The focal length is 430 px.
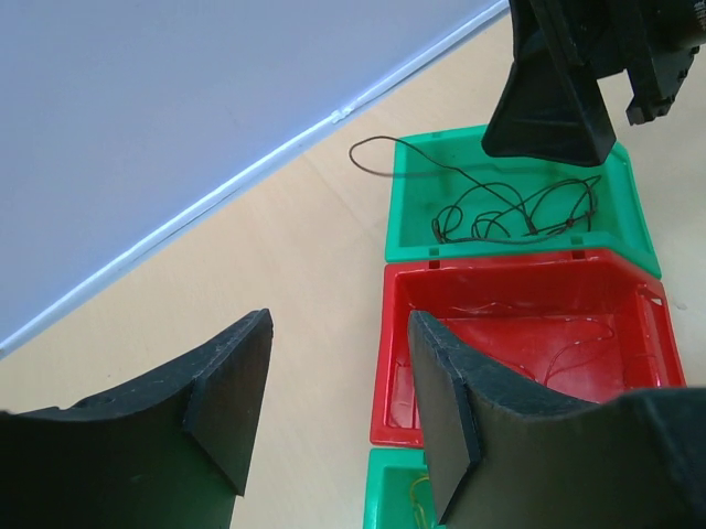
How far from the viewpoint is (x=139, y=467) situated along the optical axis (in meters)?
0.062

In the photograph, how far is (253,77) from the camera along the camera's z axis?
0.458 meters

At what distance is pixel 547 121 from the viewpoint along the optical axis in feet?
0.710

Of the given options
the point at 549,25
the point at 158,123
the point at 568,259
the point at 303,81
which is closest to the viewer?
the point at 549,25

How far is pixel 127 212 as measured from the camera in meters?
0.491

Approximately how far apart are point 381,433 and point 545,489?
21.6 cm

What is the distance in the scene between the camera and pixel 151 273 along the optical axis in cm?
48.6

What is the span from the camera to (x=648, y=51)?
0.171 m

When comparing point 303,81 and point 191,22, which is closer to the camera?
point 191,22

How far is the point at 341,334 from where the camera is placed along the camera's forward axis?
37.5 cm

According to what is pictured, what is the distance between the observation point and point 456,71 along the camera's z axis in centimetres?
49.7

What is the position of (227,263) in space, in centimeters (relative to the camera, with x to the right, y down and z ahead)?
(-13.6, -0.7, 45.7)

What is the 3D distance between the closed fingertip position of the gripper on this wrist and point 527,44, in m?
0.147

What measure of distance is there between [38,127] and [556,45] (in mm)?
434

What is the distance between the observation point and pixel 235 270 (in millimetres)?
449

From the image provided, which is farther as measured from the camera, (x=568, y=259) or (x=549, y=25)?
(x=568, y=259)

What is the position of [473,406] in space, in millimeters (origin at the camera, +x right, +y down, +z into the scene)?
(20, 23, 74)

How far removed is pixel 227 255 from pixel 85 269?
19.4cm

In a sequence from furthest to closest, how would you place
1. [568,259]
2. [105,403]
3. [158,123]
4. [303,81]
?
[303,81] > [158,123] > [568,259] > [105,403]

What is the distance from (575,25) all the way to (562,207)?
8.59 inches

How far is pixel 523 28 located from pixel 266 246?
326 mm

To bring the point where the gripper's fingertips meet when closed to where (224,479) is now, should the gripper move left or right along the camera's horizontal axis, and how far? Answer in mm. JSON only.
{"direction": "left", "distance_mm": 25}

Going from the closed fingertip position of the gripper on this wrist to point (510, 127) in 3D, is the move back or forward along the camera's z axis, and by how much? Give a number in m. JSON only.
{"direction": "forward", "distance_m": 0.085}

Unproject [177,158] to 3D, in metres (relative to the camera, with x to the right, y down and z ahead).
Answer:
(-0.199, -0.125, 0.476)

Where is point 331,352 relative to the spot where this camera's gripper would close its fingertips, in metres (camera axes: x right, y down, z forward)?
(-0.015, 0.053, 0.220)

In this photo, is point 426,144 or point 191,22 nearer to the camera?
point 426,144

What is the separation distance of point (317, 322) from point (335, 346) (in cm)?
3.1
